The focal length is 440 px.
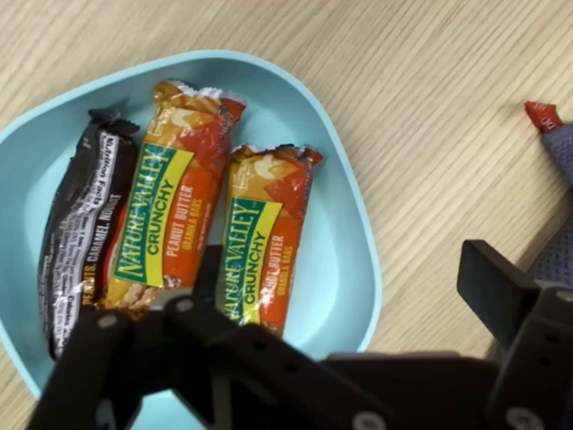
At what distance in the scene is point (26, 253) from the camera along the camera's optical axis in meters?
0.21

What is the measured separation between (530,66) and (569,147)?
4.9cm

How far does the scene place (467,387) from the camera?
8.7 centimetres

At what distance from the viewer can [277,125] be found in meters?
0.23

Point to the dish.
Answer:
(18,179)

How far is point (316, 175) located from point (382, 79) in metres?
0.06

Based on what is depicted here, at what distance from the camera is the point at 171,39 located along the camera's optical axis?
0.728 ft

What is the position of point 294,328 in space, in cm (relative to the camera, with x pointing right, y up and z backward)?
(0.4, -6.5, -25.1)

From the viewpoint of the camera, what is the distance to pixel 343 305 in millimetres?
245

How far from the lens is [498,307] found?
13.6cm

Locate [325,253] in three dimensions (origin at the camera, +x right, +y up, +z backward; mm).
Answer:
(22, -22, -247)

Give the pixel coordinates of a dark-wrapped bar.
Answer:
(81,238)

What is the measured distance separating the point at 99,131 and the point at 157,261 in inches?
2.63

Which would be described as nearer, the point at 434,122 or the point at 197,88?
the point at 197,88

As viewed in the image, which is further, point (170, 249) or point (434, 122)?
point (434, 122)

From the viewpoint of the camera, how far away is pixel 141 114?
21.6cm

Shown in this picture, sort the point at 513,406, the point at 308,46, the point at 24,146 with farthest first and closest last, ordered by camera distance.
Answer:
the point at 308,46
the point at 24,146
the point at 513,406

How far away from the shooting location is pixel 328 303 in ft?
0.82

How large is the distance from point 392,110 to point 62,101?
0.17 meters
